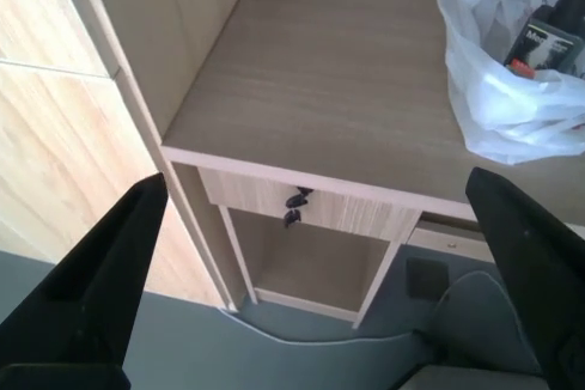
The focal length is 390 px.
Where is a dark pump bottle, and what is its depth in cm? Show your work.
Position in the image: (554, 32)
Endpoints: (532, 15), (583, 46)
Apparent size = sqrt((583 - 532)^2 + (46 - 15)^2) = 60 px
Real size: about 5.6 cm
Distance from the camera = focal length * real size / apparent size = 390 * 5.6 / 60 = 36.4 cm
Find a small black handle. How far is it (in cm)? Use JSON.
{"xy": [297, 203], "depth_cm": 44.3}
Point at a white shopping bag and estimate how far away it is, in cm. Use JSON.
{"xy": [494, 92], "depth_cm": 35.8}
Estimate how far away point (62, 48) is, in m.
0.318
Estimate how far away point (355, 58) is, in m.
0.495
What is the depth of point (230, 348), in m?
0.933
